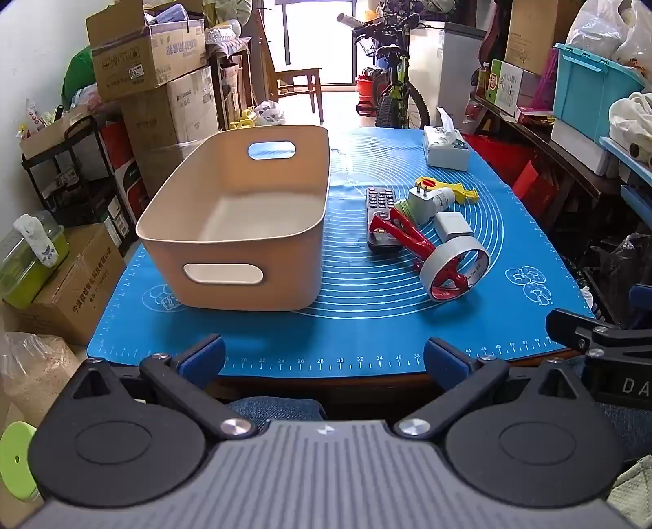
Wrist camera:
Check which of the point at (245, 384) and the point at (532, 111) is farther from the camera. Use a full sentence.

Ranking the point at (245, 384) and the point at (532, 111) by depth, the farther comes out as the point at (532, 111).

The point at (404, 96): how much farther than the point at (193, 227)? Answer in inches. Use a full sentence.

Depth-wise, the point at (404, 96) exceeds the point at (193, 227) by 26.8 inches.

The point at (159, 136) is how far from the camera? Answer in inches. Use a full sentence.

The photo places the point at (159, 136) at a depth of 37.7 inches.

